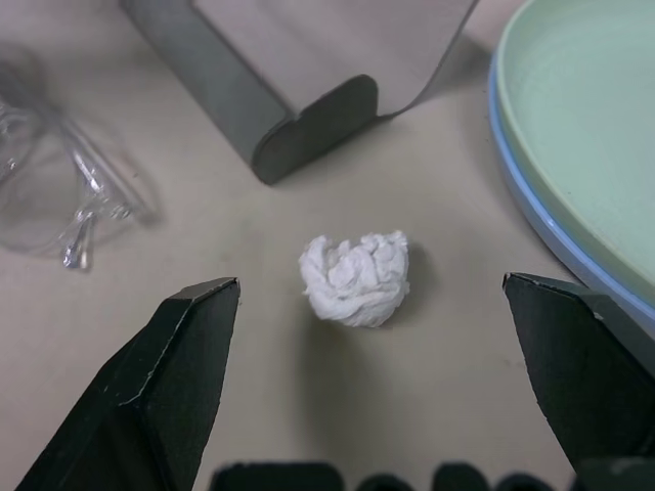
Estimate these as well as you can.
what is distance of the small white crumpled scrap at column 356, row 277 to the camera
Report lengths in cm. about 12.1 cm
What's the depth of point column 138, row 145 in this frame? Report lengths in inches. about 6.6 in
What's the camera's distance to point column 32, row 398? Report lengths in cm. about 12.3 cm
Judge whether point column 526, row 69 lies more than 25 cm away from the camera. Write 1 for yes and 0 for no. 0
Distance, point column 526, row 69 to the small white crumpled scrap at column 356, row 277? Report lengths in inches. about 4.9 in
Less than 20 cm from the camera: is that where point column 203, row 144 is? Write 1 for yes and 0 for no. 1
